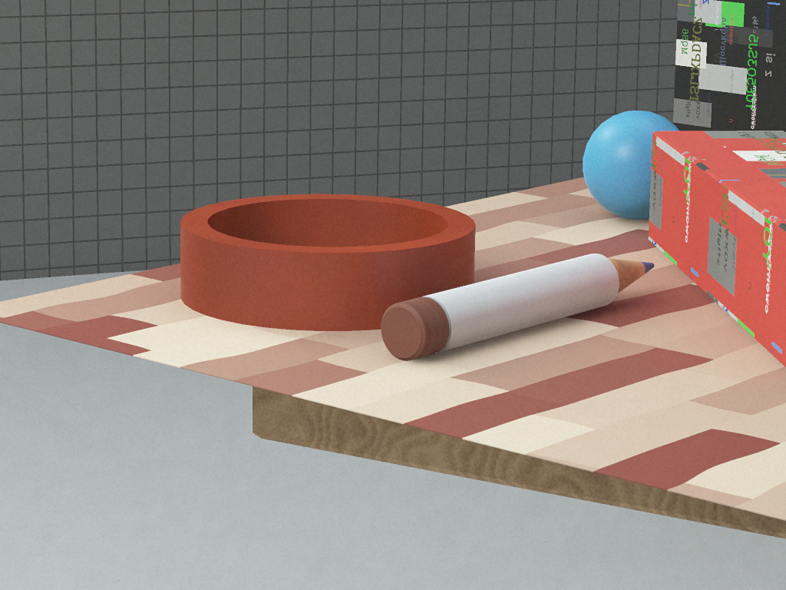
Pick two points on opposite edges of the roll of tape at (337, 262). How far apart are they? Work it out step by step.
Real span ≈ 9.1 cm
Endpoints: (180, 262), (473, 262)
Apparent span = 473 − 180 = 293 px
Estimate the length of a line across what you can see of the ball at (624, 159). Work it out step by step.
Real span ≈ 3.8 cm
Endpoints: (607, 210), (642, 111)
Apparent span = √((642 − 607)² + (210 − 111)²) = 105 px
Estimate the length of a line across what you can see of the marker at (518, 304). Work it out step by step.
Real span ≈ 1.6 cm
Endpoints: (511, 274), (525, 327)
Apparent span = √((525 − 511)² + (327 − 274)²) = 55 px
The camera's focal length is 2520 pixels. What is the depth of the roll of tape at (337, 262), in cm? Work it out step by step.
Distance from the camera = focal length × real span / apparent span = 2520 × 9.1 / 293 = 78.3 cm
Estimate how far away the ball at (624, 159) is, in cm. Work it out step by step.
Distance from the camera = focal length × real span / apparent span = 2520 × 3.8 / 105 = 91.2 cm
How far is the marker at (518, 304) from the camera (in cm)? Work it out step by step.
Distance from the camera = focal length × real span / apparent span = 2520 × 1.6 / 55 = 73.3 cm
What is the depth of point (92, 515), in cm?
255.3
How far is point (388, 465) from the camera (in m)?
2.737
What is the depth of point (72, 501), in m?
2.596
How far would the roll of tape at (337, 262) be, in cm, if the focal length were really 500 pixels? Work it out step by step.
Distance from the camera = focal length × real span / apparent span = 500 × 9.1 / 293 = 15.5 cm
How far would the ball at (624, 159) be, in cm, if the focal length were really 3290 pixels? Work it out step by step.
Distance from the camera = focal length × real span / apparent span = 3290 × 3.8 / 105 = 119.1 cm
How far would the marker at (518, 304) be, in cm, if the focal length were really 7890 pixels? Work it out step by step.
Distance from the camera = focal length × real span / apparent span = 7890 × 1.6 / 55 = 229.5 cm
